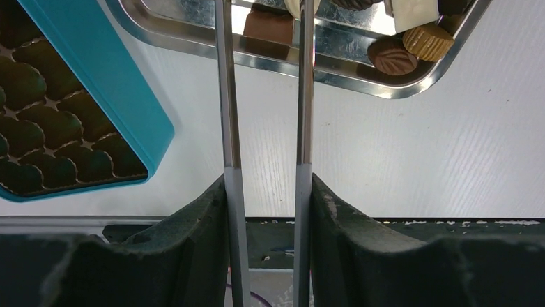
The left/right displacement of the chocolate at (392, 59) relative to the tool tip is 90 mm right.
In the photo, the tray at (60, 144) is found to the left of the gripper.
